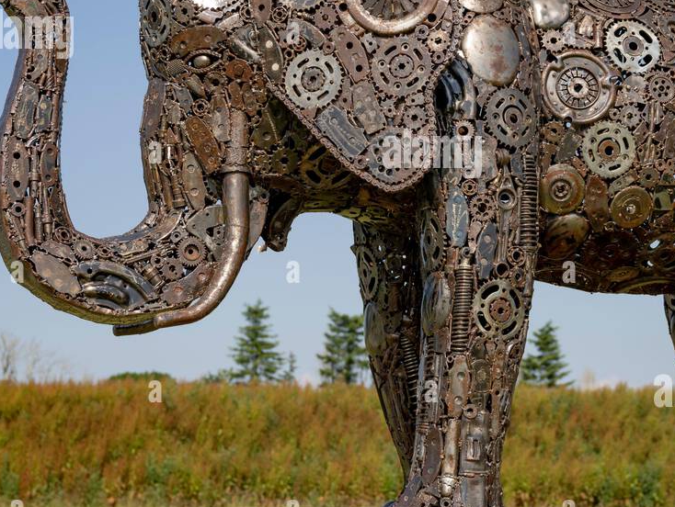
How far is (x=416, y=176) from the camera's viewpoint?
707 cm

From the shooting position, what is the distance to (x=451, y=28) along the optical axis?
717 cm

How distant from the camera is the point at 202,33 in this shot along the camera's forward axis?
7133mm

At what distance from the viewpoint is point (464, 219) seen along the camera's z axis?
22.9 feet

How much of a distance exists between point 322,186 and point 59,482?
1254cm

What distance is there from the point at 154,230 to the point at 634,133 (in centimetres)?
243

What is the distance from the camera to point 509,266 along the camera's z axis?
7017mm

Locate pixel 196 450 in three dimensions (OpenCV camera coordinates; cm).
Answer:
(-180, 252, 1950)

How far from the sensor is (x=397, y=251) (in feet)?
26.2

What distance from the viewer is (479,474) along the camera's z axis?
22.5 ft

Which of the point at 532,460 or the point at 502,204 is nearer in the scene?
the point at 502,204

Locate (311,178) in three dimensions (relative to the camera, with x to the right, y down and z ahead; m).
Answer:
(-0.13, -0.37, 7.37)

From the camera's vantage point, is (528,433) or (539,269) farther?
(528,433)

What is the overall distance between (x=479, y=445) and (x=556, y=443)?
1317 centimetres

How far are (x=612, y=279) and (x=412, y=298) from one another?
1075 mm

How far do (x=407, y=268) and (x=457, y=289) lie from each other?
103cm

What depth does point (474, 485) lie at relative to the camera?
6844 mm

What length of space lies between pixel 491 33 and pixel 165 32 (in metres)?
1.57

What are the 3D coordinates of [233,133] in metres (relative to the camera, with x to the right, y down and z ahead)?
(-0.50, -0.57, 7.19)

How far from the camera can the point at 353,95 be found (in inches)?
282

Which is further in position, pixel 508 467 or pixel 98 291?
pixel 508 467
